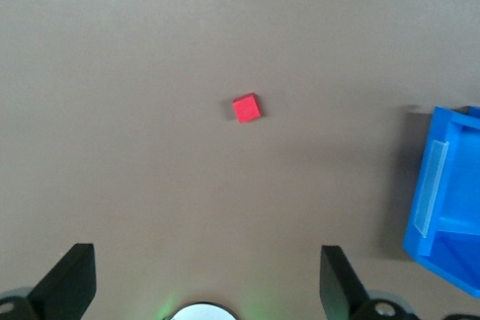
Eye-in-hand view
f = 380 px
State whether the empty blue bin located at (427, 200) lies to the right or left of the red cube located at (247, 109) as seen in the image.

Right.

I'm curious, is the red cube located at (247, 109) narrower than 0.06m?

Yes.

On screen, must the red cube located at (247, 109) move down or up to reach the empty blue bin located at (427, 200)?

Down.

